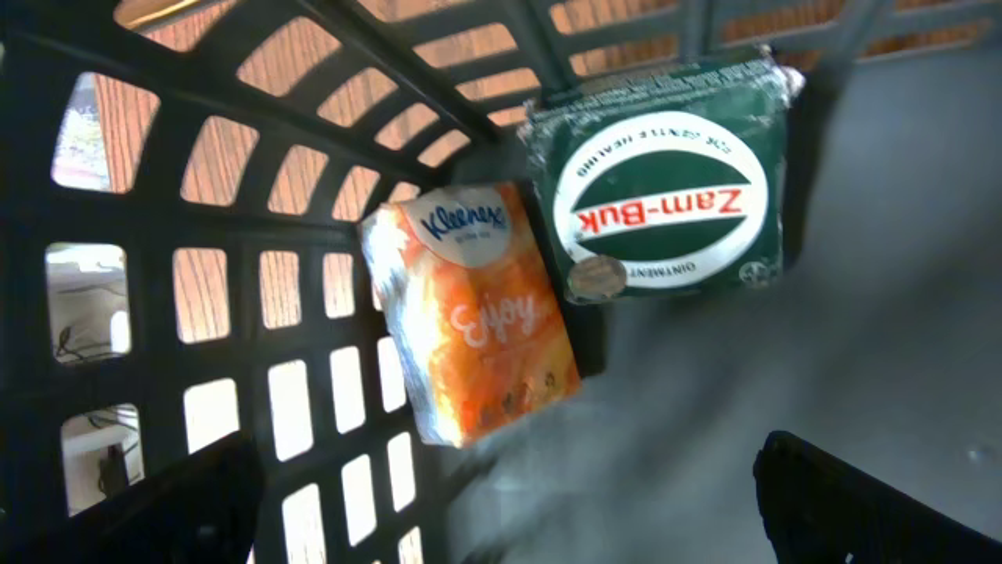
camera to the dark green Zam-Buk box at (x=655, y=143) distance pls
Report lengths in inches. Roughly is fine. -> 5 in
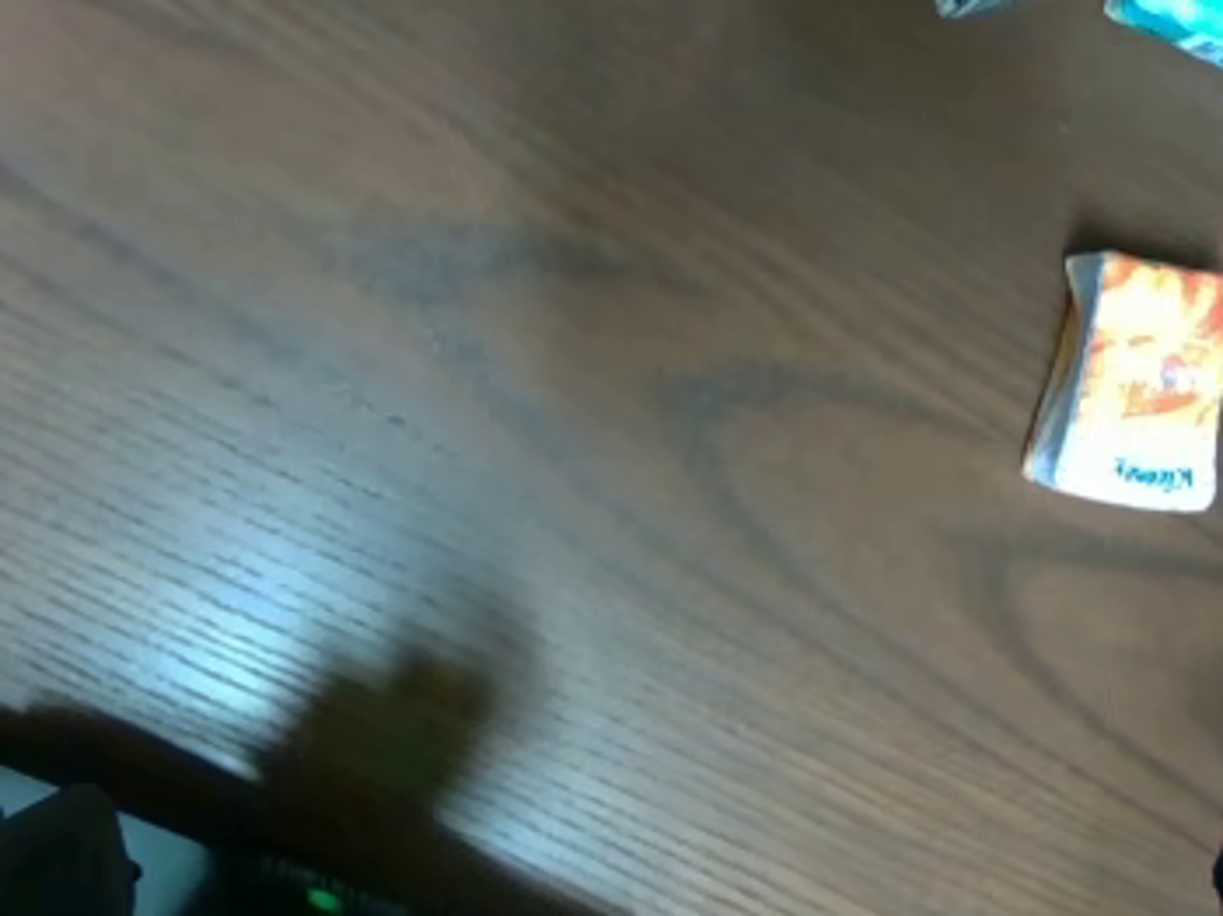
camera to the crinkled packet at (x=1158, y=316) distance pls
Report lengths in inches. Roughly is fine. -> 13 in
